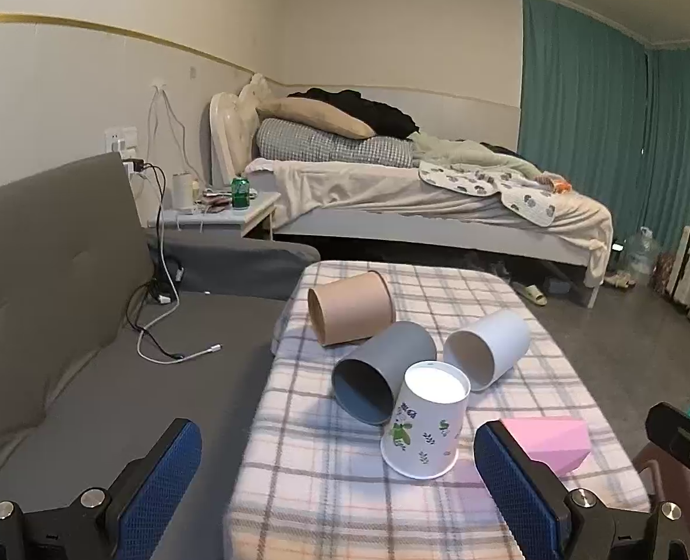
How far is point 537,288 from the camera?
1.802 metres

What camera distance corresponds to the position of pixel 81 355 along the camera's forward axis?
638 millimetres

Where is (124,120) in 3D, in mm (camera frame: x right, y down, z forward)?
(-712, -552, 939)

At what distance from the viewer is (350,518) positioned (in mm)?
225

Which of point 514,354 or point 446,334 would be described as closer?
point 514,354

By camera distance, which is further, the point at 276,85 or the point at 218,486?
the point at 276,85

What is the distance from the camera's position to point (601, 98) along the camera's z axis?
2.516 m

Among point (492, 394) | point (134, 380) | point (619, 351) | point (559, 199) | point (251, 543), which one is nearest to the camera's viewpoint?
point (251, 543)

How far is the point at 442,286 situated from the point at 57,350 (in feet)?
2.613

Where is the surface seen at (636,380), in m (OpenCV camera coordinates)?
(1.288, 0.390, 1.142)

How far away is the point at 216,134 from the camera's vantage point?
59.58 inches

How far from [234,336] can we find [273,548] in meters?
0.644

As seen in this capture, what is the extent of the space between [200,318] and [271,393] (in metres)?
0.592

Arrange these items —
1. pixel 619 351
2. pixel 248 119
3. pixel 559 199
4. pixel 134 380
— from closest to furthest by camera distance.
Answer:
pixel 134 380, pixel 619 351, pixel 559 199, pixel 248 119

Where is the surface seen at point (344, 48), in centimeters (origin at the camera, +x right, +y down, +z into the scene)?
(0.8, -201.6, 263.7)

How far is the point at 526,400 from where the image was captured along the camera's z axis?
35.4cm

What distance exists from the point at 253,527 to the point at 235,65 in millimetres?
2195

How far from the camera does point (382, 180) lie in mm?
1638

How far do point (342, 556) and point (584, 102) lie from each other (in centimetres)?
385.9

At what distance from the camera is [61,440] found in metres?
0.448

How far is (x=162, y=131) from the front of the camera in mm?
1179

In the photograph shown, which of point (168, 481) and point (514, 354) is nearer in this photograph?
point (168, 481)

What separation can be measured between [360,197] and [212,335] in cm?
108.2
